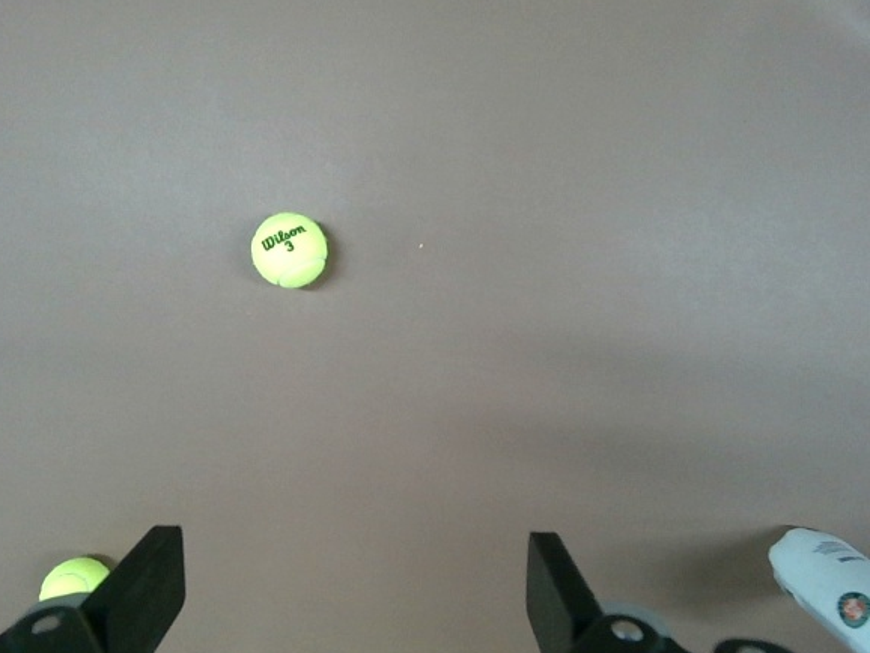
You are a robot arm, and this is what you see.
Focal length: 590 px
What's the yellow-green tennis ball seen at [289, 246]'s width?
a. 67 mm b. 141 mm c. 32 mm d. 15 mm

a

